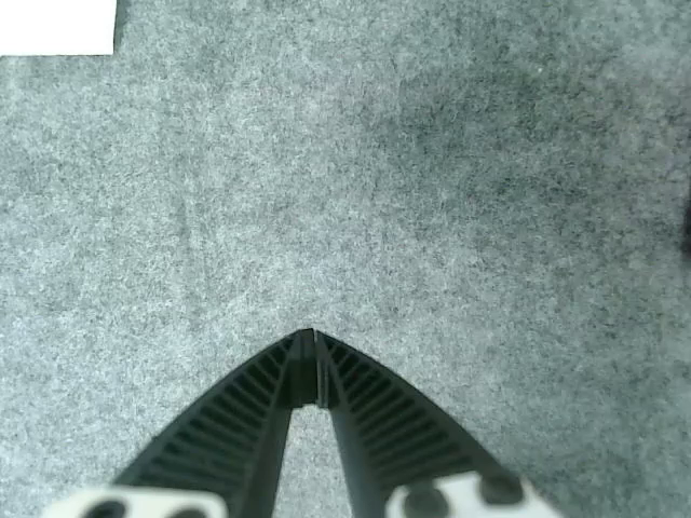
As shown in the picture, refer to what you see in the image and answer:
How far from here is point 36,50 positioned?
0.628ft

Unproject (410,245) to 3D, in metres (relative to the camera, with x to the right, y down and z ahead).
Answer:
(0.028, -0.006, 0.205)

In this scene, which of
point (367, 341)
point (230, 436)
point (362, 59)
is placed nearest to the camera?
point (230, 436)

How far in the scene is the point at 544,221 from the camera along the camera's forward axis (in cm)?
20.1

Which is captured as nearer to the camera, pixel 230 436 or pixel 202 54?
pixel 230 436

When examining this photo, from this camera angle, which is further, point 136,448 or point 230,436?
point 136,448

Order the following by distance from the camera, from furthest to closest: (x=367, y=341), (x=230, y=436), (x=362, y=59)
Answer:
(x=367, y=341) > (x=362, y=59) > (x=230, y=436)

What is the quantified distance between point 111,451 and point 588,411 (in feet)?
0.72

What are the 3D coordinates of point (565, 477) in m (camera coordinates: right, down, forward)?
(0.097, 0.096, 0.216)

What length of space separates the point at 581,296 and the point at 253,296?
0.459 ft

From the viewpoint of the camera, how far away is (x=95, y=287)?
21.7cm

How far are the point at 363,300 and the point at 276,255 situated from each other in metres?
0.04

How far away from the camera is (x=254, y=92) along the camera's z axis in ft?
0.64

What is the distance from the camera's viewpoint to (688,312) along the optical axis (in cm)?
20.5

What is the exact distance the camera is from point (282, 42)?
0.19 meters

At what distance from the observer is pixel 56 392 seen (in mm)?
227

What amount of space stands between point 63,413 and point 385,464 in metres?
0.20

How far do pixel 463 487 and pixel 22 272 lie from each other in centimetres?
21.6

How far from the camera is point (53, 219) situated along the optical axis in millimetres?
212

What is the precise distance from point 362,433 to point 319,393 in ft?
0.09

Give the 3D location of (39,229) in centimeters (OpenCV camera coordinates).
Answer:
(-13.3, -1.3, 21.3)

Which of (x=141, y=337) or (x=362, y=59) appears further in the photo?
(x=141, y=337)

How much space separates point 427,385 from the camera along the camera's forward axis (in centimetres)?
21.6
